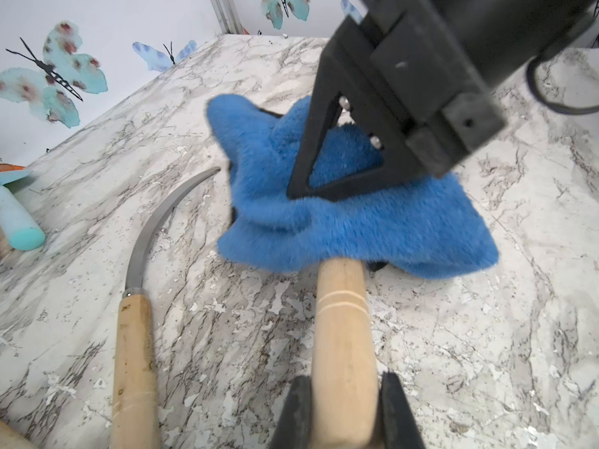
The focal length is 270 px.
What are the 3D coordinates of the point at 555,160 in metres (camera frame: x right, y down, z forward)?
(0.253, -0.059, 0.238)

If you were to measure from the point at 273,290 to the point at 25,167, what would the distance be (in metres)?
0.473

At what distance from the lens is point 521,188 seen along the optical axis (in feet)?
0.749

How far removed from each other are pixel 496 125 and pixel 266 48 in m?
0.569

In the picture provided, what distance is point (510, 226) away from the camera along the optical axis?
8.20 inches

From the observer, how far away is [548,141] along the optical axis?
0.837ft

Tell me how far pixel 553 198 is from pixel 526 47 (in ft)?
0.701

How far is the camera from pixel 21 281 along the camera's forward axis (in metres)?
0.299

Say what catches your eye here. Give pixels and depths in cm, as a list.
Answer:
- rag [363,233]: 13.2 cm

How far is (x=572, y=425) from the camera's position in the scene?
0.129 metres

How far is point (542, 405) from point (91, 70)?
692 mm

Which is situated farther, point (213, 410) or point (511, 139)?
point (511, 139)

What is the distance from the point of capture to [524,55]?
7.6 cm

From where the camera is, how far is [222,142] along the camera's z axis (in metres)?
0.169

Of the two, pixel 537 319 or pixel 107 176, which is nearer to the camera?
pixel 537 319

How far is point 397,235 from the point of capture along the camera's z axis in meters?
0.128

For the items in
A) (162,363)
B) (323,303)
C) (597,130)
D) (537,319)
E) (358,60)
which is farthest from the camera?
(597,130)

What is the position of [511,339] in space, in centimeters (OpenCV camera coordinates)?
(14.1, 7.2, 16.0)
